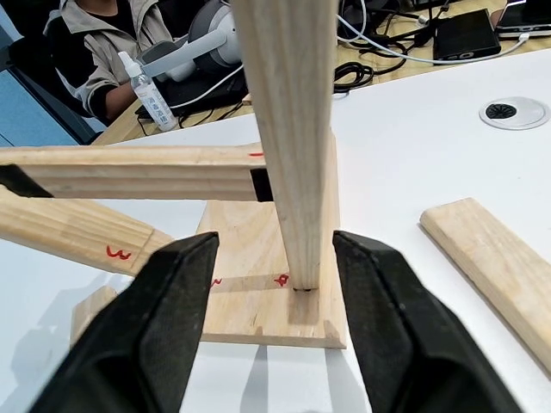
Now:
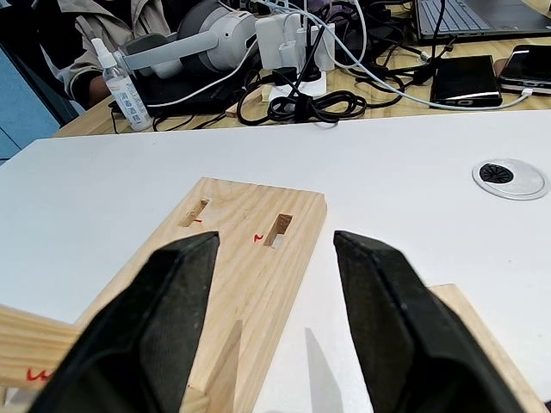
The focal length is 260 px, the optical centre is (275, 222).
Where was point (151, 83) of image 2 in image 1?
[168, 88]
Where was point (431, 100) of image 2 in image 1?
[434, 58]
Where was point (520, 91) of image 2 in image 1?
[517, 37]
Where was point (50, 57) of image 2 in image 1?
[66, 77]
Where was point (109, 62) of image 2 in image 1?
[135, 71]
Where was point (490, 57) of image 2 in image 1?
[485, 10]
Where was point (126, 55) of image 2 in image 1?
[144, 64]
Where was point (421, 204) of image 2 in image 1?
[436, 147]
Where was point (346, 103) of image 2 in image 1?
[354, 74]
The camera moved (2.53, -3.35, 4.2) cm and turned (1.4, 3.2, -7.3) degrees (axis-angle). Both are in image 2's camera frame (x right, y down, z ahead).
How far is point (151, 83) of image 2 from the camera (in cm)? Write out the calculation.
Match in image 1: (168, 88)
Lens distortion: small
Without the rotation = (168, 88) rotated by (-1.4, -3.2, 7.3) degrees = (170, 79)
Disparity in x = 170 - 151 = 19 px
Pixels from centre = 170 - 275 = -105 px
Depth = (focal length × move right - pixels from centre × move ahead) / disparity = (260 × 2.53 - (-105) × 4.2) / 19 = (657.8 - (-441)) / 19 = 1098.8 / 19 = 57.8 cm
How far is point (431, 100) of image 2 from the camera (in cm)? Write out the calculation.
Match in image 1: (434, 58)
Lens distortion: small
Without the rotation = (434, 58) rotated by (-1.4, -3.2, 7.3) degrees = (431, 91)
Disparity in y = 91 - 100 = -9 px, too small to triangulate
Depth by eye ≈ 37.0 cm
